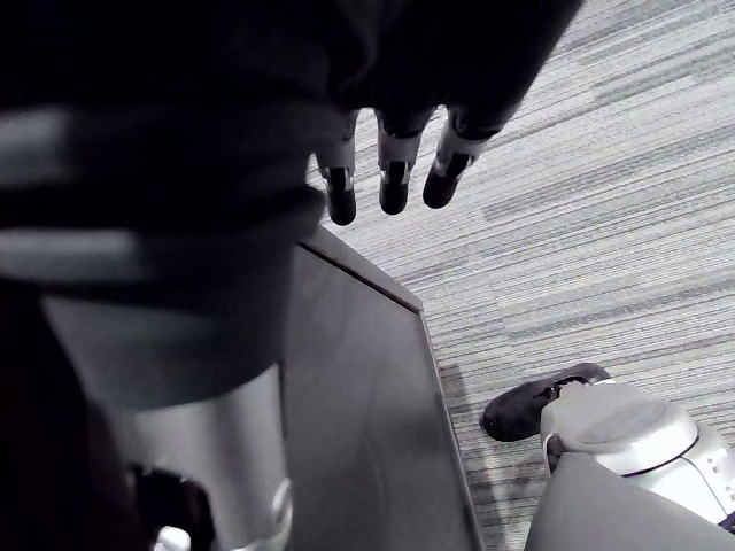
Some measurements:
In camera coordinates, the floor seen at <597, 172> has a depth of 58.8 cm.
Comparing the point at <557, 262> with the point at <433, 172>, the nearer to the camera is the point at <433, 172>.
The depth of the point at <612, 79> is 60.3 cm.
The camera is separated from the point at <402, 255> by 69.1 cm.
